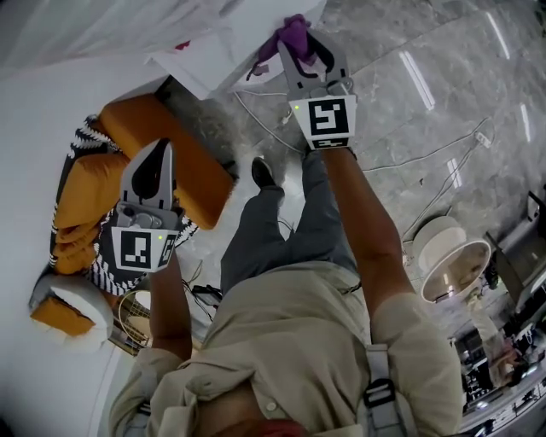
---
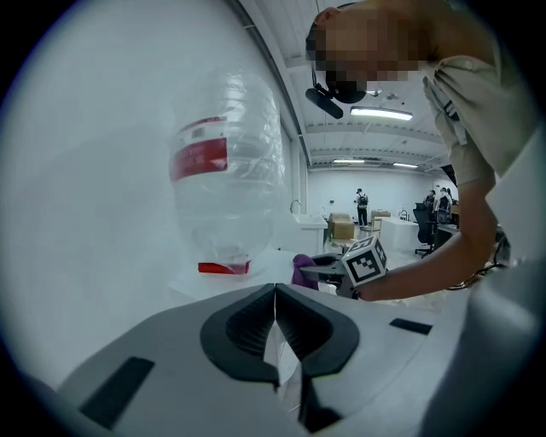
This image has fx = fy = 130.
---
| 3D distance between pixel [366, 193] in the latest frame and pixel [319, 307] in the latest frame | 5123 mm. |
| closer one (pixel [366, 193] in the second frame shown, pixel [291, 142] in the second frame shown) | Pixel [291, 142] in the second frame shown. |
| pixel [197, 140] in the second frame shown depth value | 183 mm. |
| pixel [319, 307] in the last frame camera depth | 66 mm. |
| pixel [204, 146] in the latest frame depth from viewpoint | 184 mm. |
